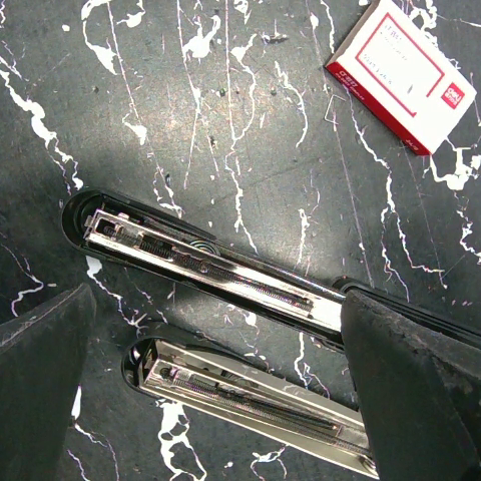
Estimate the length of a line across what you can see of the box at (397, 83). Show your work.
Actual span: about 4.2 cm
Opposite edges: (371, 111), (433, 45)
Apparent span = sqrt((433 - 371)^2 + (111 - 45)^2) = 91 px
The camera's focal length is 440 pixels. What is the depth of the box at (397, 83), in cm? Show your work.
Distance = focal length * actual span / apparent span = 440 * 4.2 / 91 = 20.3 cm
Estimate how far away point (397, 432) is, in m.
0.101
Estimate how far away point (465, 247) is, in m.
0.240
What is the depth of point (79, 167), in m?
0.190
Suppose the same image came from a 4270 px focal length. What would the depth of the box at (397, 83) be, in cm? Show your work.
Distance = focal length * actual span / apparent span = 4270 * 4.2 / 91 = 197.1 cm
